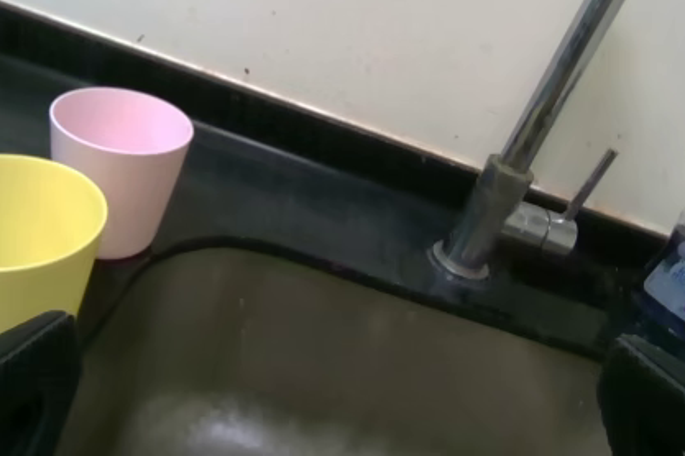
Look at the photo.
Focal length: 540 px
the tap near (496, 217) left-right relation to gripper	right
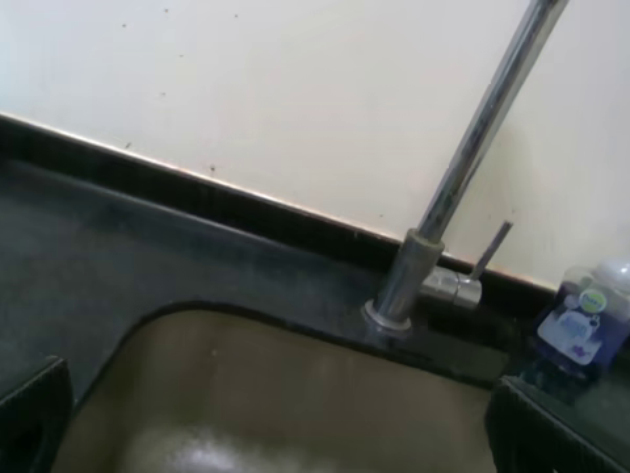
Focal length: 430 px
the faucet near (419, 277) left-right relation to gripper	right
